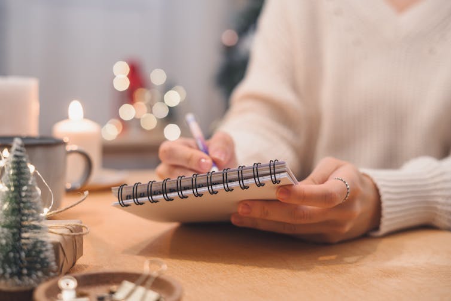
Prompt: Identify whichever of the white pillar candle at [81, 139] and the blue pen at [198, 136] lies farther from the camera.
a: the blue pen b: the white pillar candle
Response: b

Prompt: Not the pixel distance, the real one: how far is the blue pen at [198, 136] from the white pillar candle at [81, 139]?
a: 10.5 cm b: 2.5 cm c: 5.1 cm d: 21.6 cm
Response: d

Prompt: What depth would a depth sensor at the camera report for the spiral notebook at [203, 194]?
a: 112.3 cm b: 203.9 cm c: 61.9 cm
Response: c

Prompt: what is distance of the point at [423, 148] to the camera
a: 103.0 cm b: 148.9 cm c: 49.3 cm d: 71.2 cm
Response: a

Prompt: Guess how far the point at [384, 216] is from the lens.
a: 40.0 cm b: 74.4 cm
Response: b

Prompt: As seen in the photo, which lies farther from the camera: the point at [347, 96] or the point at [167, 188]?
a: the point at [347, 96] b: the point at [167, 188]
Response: a

